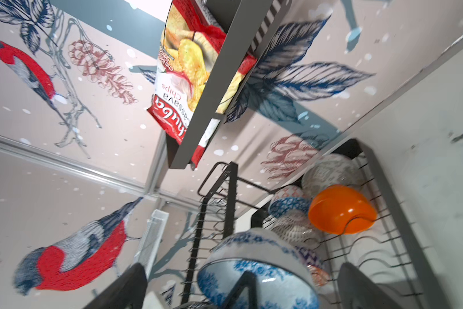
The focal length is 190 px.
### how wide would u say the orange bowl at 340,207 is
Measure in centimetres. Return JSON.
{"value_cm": 11.4}

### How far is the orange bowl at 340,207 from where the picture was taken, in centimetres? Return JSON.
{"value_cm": 37.4}

